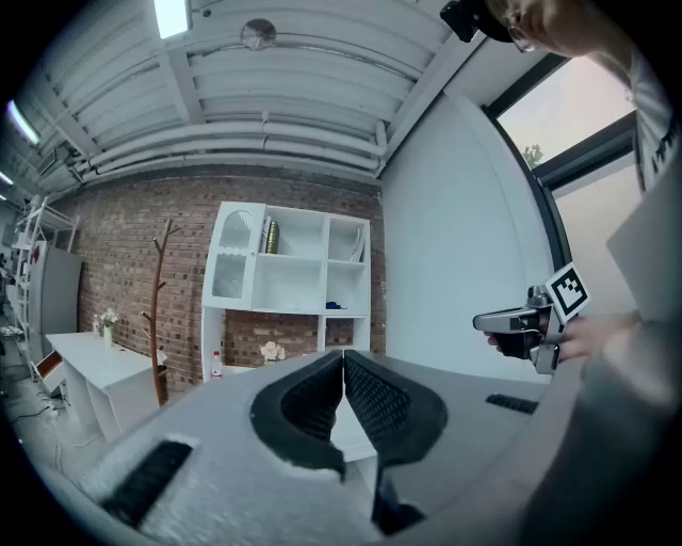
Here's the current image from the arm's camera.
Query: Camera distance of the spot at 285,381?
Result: That's 6.4 centimeters.
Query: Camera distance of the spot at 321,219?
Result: That's 107.7 centimeters.
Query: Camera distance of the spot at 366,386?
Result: That's 7.9 centimeters.
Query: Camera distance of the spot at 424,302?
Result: That's 98.4 centimeters.
